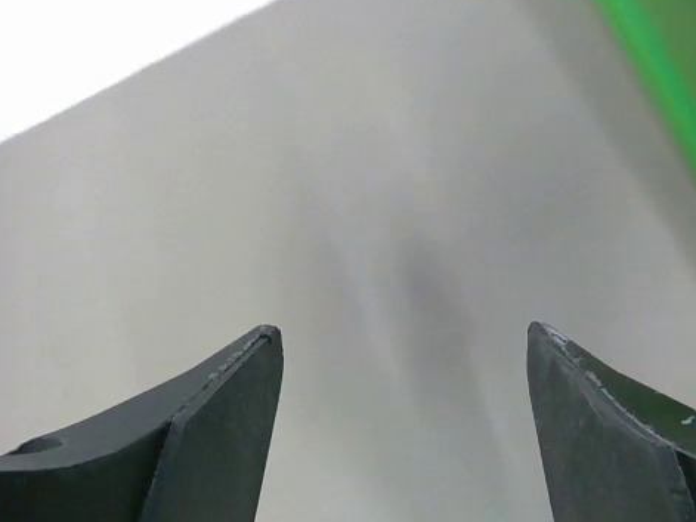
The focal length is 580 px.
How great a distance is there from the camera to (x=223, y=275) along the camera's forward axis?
23.3cm

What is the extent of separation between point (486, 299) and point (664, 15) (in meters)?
0.12

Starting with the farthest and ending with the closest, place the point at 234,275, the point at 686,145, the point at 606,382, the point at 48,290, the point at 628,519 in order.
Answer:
the point at 48,290 > the point at 234,275 > the point at 686,145 > the point at 606,382 > the point at 628,519

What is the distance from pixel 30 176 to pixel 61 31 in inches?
2.70

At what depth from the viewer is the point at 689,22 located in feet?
0.62

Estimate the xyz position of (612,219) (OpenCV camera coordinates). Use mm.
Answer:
(90, -14, 189)

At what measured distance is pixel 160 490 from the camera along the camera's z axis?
81 millimetres

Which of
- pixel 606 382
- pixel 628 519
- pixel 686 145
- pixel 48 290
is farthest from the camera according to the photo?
pixel 48 290

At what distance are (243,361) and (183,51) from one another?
18.1 centimetres

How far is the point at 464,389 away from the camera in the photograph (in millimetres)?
197

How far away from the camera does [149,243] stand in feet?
0.80

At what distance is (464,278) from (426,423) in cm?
5.3

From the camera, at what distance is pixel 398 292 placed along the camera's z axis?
0.687 feet

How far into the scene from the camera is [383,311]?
0.690 ft

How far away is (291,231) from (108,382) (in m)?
0.10

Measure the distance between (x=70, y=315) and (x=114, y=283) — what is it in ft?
0.08

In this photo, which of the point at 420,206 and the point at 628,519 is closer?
the point at 628,519

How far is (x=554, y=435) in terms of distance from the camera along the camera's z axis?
118 millimetres

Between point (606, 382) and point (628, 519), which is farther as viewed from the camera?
point (606, 382)

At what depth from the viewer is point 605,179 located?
0.630 feet

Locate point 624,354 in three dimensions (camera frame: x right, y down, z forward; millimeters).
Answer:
(91, 31, 182)

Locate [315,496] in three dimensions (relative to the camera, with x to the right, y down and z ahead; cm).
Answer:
(-1.1, 8.5, 20.9)

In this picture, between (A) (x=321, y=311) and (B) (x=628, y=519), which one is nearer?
(B) (x=628, y=519)
